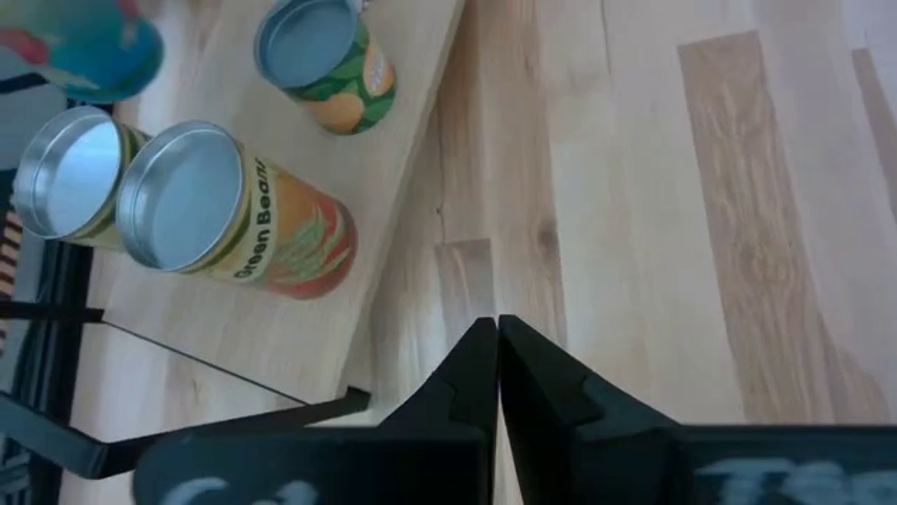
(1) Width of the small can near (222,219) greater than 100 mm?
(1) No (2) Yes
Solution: 1
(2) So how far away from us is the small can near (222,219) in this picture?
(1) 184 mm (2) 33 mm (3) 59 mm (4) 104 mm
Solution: 1
